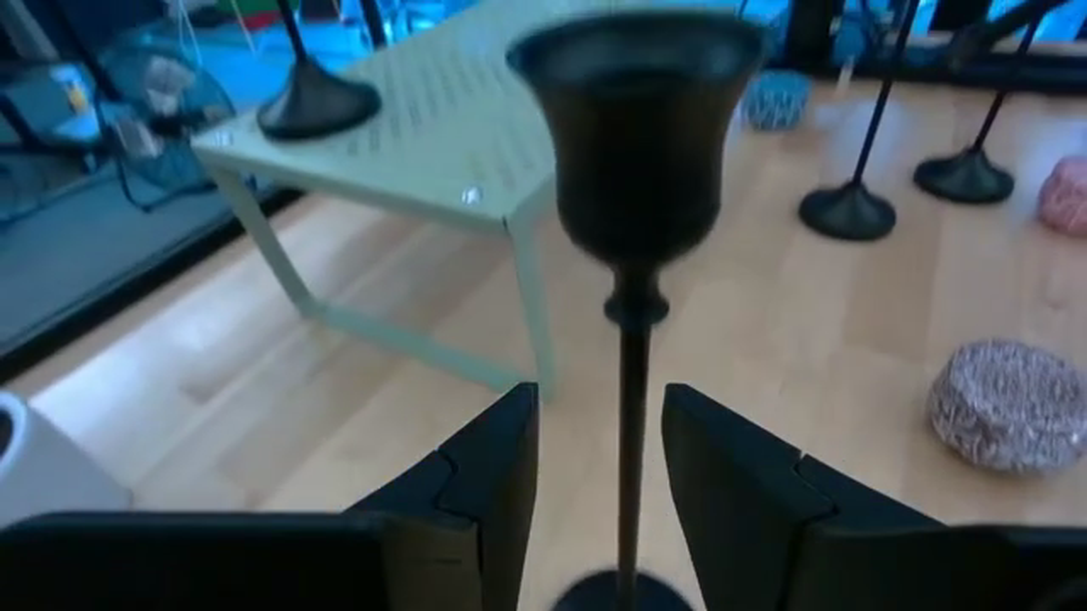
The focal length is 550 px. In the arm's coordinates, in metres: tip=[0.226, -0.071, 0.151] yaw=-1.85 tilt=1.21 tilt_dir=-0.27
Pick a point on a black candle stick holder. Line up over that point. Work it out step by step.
Black candle stick holder: pixel (632, 189)
Where the gripper would land: (599, 406)
Gap right in the image ≈ 0.003 m
Gap up in the image ≈ -0.003 m
Image right, in the arm's axes = (cos(yaw), sin(yaw)) = (cos(-1.85), sin(-1.85)) = (-0.276, -0.961)
Image up, in the arm's axes = (-sin(yaw), cos(yaw)) = (0.961, -0.276)
Move = gap right × image right + gap up × image up = 0.003 × (-0.276, -0.961) + (-0.003) × (0.961, -0.276) = (-0.004, -0.002) m
Target = tip + move = (0.226, -0.071) + (-0.004, -0.002) = (0.222, -0.073) m
Distance to move = √((-0.004)² + (-0.002)²) = 0.004 m
Lined up before moving (within 0.02 m)? 0.004 < 0.02, so yes
